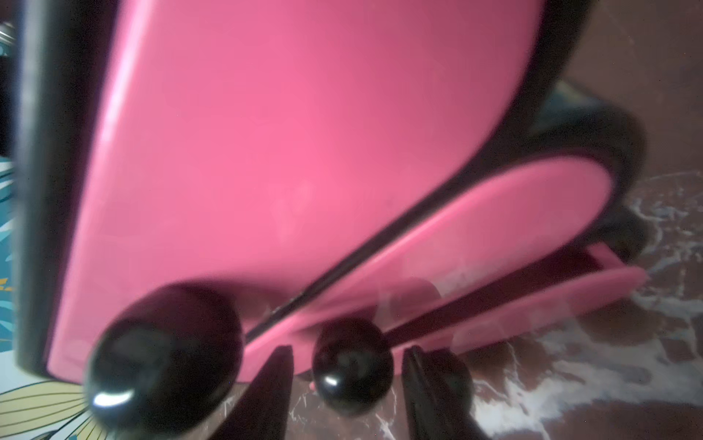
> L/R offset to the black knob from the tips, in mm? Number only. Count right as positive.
+2
